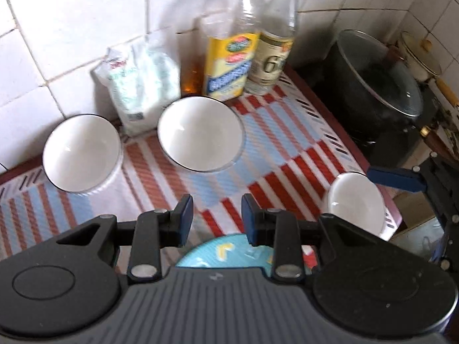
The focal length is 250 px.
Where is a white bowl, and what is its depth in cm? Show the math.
Pixel: (201, 134)
Edge pixels: (157, 129), (244, 138)
Size in the image = √((244 - 157)² + (138 - 129)²) = 87 px
Actual size ≈ 11.9 cm
Depth = focal length × actual size / size in the image = 250 × 11.9 / 87 = 34.2 cm
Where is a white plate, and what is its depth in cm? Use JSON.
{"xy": [352, 198], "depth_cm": 35.3}
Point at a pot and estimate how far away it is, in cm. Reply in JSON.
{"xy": [374, 95], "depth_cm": 37.2}
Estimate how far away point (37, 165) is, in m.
0.330
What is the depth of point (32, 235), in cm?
27.6
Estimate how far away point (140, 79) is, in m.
0.322
